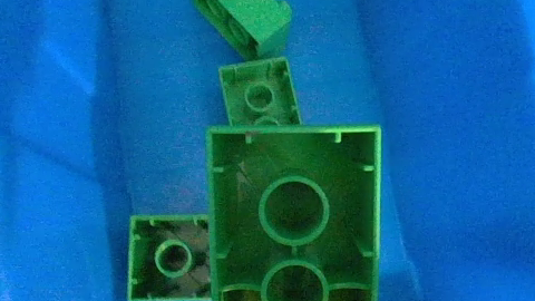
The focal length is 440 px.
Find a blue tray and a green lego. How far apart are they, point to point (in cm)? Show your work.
Blue tray: at (482, 39), depth ≈ 13.1 cm
Green lego: at (259, 91), depth ≈ 19.3 cm
Gap across the image ≈ 7.2 cm
Depth gap = 19.3 - 13.1 = 6.2 cm
Total distance = √(gap across the image² + depth gap²) = √(7.2² + 6.2²) = 9.5 cm
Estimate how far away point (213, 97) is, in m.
0.21
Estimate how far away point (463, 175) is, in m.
0.15
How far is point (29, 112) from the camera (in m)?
0.11
